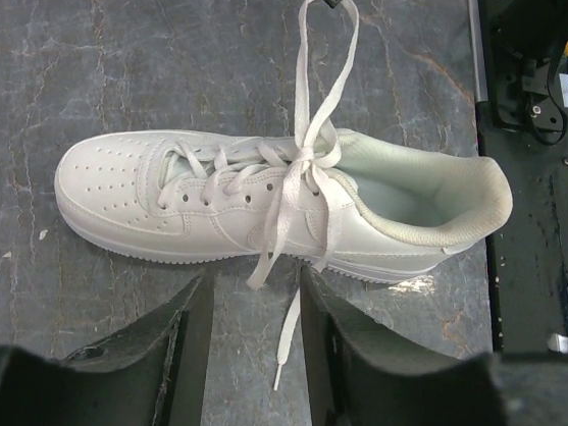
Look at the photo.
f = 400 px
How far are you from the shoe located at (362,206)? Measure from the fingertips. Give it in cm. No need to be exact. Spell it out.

nine centimetres

